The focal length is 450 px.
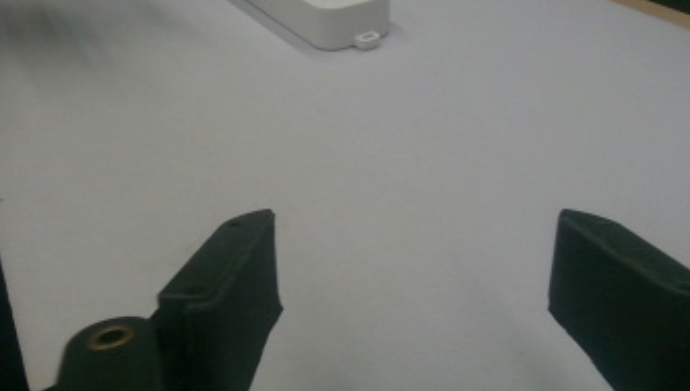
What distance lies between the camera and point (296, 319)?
17.1cm

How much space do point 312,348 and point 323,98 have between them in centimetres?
17.5

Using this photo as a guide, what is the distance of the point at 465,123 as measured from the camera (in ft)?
0.896

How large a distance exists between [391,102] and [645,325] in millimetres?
234

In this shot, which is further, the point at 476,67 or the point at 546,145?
the point at 476,67

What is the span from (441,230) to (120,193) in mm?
155

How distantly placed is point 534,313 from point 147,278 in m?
0.156

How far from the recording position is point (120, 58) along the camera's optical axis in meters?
0.326

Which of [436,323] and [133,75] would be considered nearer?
[436,323]

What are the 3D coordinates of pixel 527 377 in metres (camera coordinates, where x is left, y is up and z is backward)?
(-0.065, -0.064, -0.154)

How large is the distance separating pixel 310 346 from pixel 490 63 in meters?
0.258

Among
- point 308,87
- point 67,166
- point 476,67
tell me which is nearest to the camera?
point 67,166

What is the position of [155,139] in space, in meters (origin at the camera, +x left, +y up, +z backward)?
(0.105, 0.031, -0.256)

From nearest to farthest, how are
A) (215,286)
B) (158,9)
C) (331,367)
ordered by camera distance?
(215,286) → (331,367) → (158,9)

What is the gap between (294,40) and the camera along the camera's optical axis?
35.4 centimetres

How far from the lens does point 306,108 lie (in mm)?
282

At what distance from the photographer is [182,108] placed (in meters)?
0.279

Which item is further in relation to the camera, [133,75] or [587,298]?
[133,75]

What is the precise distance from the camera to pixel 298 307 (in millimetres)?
175

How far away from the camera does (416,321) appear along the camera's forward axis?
6.72 inches

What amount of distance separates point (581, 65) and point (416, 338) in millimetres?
271

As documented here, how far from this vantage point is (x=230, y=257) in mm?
80

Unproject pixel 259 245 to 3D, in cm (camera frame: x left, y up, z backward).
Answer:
(1.6, -1.0, -8.7)
